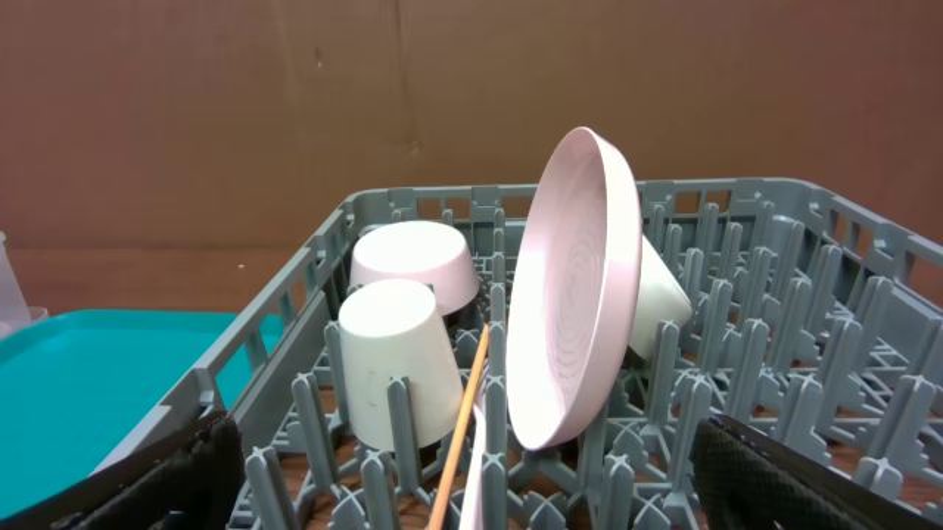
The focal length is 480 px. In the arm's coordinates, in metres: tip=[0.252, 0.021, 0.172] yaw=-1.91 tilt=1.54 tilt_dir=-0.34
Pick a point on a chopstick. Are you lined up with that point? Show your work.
Chopstick: at (447, 471)
Spot straight below the gripper: below the picture
Offset right in the picture ≈ -0.018 m
Offset up in the picture ≈ 0.116 m
Picture right, in the arm's axes = (cos(yaw), sin(yaw)) = (cos(-1.91), sin(-1.91)) = (-0.333, -0.943)
Picture up, in the arm's axes = (-sin(yaw), cos(yaw)) = (0.943, -0.333)
Move = offset right · picture right + offset up · picture up = -0.018 · (-0.333, -0.943) + 0.116 · (0.943, -0.333) = (0.115, -0.022) m
Goal = tip + move = (0.252, 0.021) + (0.115, -0.022) = (0.367, -0.001) m
Length of the move = √(0.115² + (-0.022)²) = 0.117 m
Lined up (within 0.02 m)? 0.117 ≥ 0.02, so no
